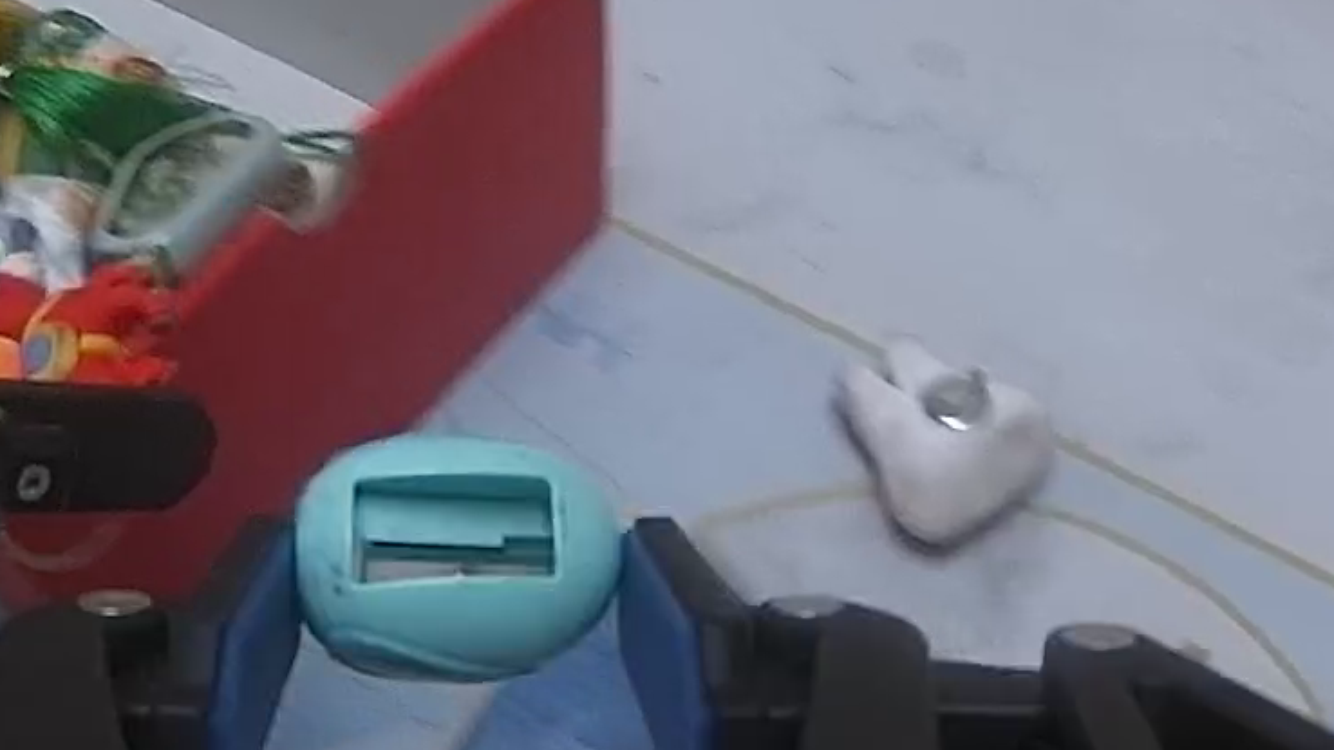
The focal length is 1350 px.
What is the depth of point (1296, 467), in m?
0.335
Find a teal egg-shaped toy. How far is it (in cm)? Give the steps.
Pixel: (452, 553)
Edges: (451, 682), (461, 440)
Size in the image = sqrt((461 - 451)**2 + (682 - 440)**2) = 242 px
True size ~ 2.6 cm
Depth = focal length * true size / size in the image = 1350 * 2.6 / 242 = 14.5 cm
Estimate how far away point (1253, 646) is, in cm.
30.2
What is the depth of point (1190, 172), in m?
0.415
